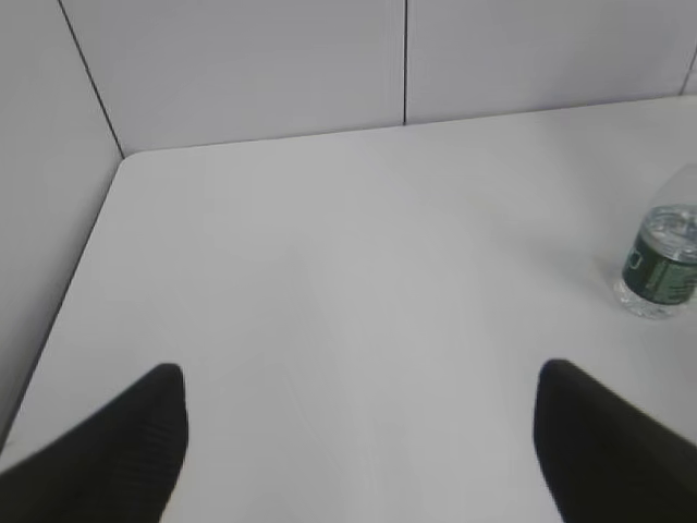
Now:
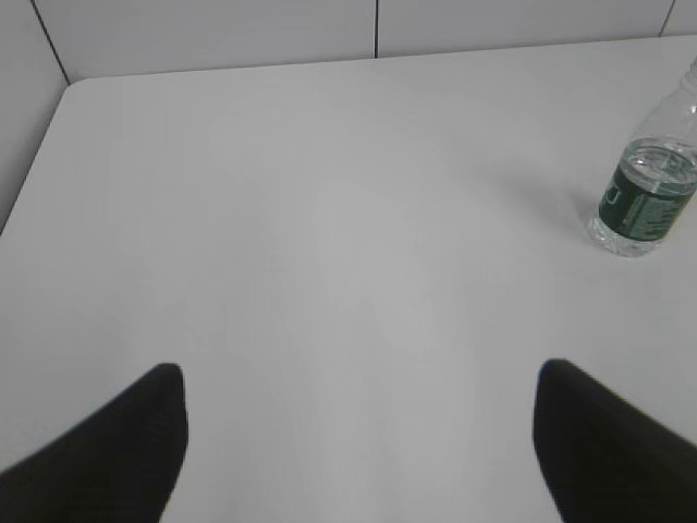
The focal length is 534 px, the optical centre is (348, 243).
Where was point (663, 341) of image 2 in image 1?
[691, 405]
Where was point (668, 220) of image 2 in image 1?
[690, 285]
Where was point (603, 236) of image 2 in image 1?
[628, 300]
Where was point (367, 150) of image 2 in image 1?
[397, 215]
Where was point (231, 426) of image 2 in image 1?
[272, 486]
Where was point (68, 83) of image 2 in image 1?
[122, 157]
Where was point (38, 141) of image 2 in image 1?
[96, 210]
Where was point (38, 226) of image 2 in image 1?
[96, 290]
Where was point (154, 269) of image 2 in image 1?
[200, 332]
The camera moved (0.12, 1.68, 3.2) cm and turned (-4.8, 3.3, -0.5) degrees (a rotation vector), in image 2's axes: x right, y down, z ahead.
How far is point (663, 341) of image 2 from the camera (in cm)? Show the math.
Match in image 1: (691, 405)
Lens distortion: small
With the camera's turn undone = (691, 405) rotated by (4.8, -3.3, 0.5) degrees = (641, 355)
Disparity in x = 641 − 663 = -22 px
Pixels from centre = 641 − 348 = 293 px
Depth = (focal length × move right − pixels from centre × move ahead) ÷ disparity = (534 × 0.12 − 293 × 3.2) ÷ (-22) = (64.08 − 937.6) ÷ (-22) = -873.52 ÷ (-22) = 39.7 cm
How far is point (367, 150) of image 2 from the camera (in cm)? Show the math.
Match in image 1: (397, 215)
Lens distortion: small
With the camera's turn undone = (397, 215) rotated by (4.8, -3.3, 0.5) degrees = (367, 170)
Disparity in y = 170 − 150 = 20 px
Pixels from centre = 170 − 243 = -73 px
Depth = (focal length × move down − pixels from centre × move ahead) ÷ disparity = (534 × 1.68 − (-73) × 3.2) ÷ 20 = (897.12 − (-233.6)) ÷ 20 = 1130.72 ÷ 20 = 56.5 cm
